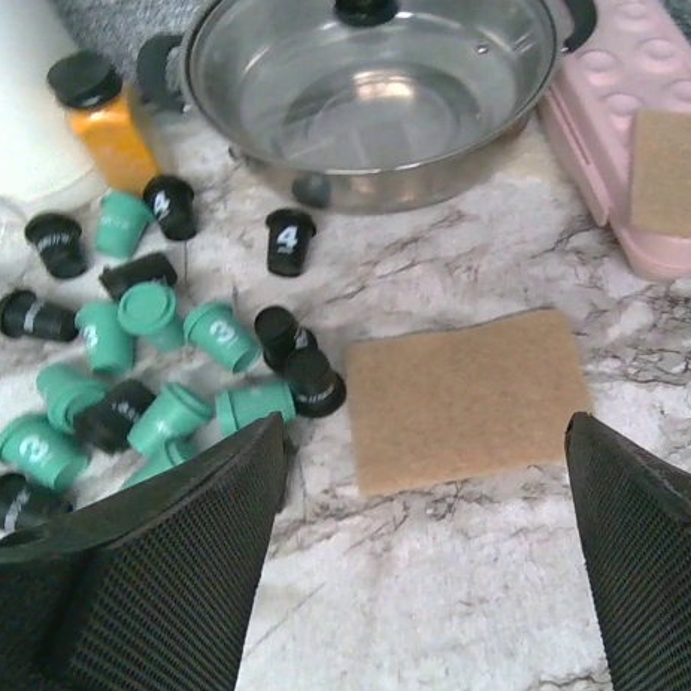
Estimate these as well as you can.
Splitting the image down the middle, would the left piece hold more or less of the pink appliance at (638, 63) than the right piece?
Less.
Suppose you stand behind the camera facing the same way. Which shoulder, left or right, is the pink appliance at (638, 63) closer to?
Right.
